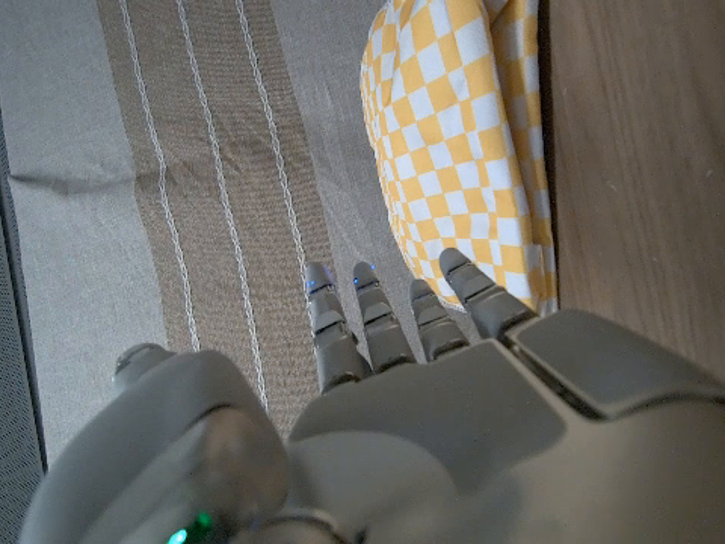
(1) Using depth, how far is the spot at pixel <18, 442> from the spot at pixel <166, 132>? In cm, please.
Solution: Looks like 117.7 centimetres.
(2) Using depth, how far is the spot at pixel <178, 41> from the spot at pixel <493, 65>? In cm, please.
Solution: Looks like 63.0 centimetres.
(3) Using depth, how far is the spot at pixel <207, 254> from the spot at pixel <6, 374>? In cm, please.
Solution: Looks like 108.8 centimetres.
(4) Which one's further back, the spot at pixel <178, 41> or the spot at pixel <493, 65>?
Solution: It's the spot at pixel <178, 41>.
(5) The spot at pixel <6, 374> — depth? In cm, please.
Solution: Approximately 107.0 centimetres.
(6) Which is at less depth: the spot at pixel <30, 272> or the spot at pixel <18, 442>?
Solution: Closer: the spot at pixel <30, 272>
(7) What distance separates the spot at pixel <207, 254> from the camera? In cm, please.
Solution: Around 58.2 centimetres.
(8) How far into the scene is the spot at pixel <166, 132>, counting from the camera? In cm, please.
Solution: Close to 60.5 centimetres.
